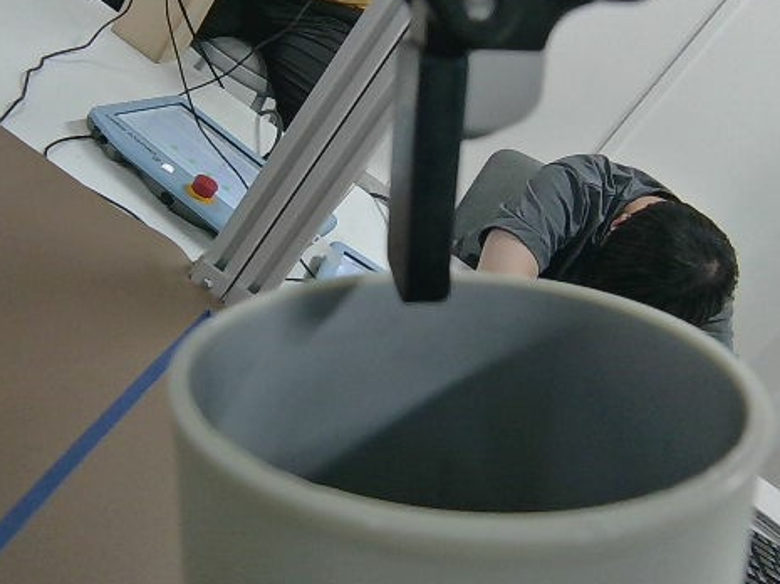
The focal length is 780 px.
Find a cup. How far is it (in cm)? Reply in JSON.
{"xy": [509, 450], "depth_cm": 15.0}
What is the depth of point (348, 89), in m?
0.550
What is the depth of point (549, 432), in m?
0.145
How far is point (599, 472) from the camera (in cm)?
13.9
